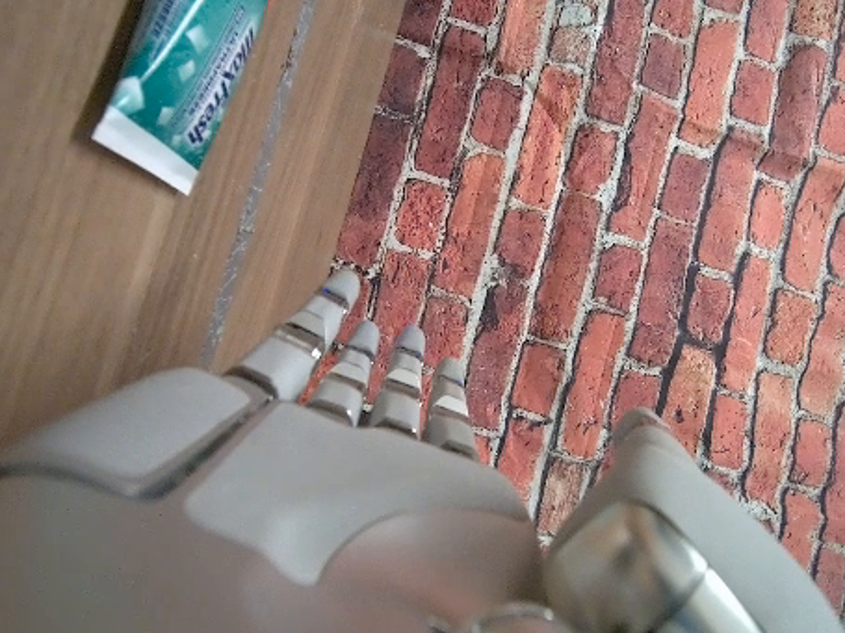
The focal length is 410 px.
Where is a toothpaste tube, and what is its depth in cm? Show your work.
Pixel: (199, 17)
Edge pixels: (131, 48), (233, 89)
Apparent span = √((233 − 131)² + (89 − 48)²) = 110 px
Actual span ≈ 3.7 cm
Distance = focal length × actual span ÷ apparent span = 410 × 3.7 ÷ 110 = 13.8 cm
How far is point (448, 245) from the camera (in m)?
0.540
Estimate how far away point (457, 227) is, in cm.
54.2
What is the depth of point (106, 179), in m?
0.144
